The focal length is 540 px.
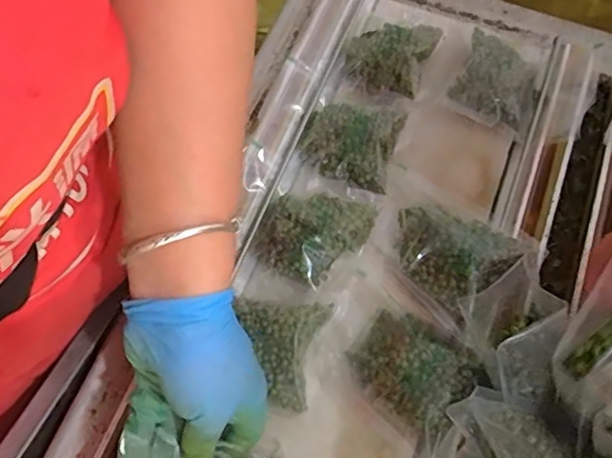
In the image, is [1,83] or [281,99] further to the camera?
[281,99]

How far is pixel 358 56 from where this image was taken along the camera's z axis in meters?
0.489

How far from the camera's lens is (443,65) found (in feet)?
1.585

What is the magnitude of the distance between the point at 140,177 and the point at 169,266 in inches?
1.94

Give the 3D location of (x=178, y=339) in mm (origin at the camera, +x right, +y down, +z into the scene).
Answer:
(-67, 58, 285)

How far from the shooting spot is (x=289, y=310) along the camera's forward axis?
0.395m

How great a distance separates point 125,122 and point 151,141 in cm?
1.8

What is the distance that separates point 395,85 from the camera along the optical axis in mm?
473

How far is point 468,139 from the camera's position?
18.50 inches

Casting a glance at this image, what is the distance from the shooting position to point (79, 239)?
34.6 centimetres

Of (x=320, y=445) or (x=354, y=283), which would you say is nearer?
(x=320, y=445)

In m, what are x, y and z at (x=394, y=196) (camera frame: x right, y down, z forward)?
(0.071, -0.026, 0.434)

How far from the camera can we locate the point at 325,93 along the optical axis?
479 mm

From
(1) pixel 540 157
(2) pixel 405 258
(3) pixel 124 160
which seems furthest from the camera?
(1) pixel 540 157

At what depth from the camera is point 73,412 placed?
41.3cm

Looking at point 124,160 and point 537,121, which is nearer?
point 124,160

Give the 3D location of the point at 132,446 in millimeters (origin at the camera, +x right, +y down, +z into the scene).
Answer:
(-102, 128, 320)

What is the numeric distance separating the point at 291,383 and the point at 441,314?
0.393ft

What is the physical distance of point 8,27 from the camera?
0.537ft

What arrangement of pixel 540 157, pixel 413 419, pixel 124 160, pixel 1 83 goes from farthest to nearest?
pixel 540 157 → pixel 413 419 → pixel 124 160 → pixel 1 83

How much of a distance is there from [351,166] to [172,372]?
0.227 m

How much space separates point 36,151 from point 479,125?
1.237 ft

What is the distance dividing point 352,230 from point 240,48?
0.575 feet
